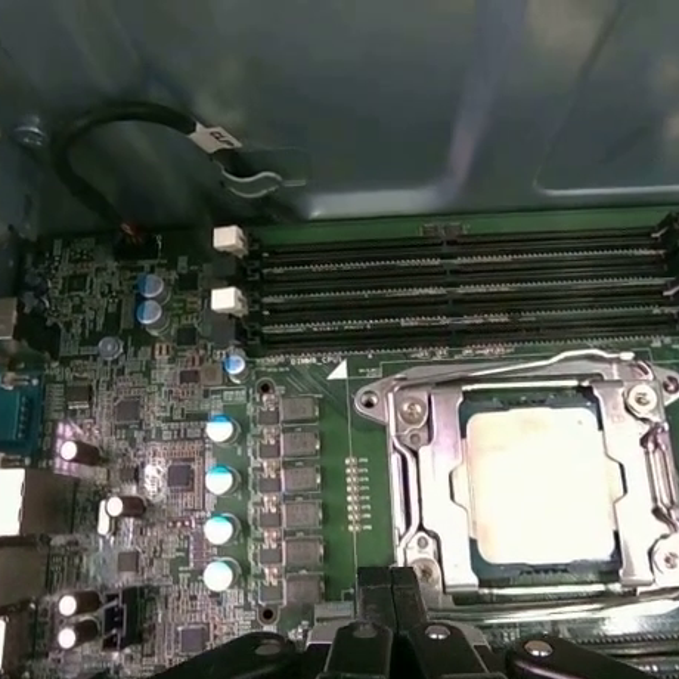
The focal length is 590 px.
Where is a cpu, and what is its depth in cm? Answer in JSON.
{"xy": [540, 480], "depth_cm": 16.7}
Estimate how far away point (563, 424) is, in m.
0.171
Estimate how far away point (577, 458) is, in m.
0.168
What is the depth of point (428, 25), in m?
0.126
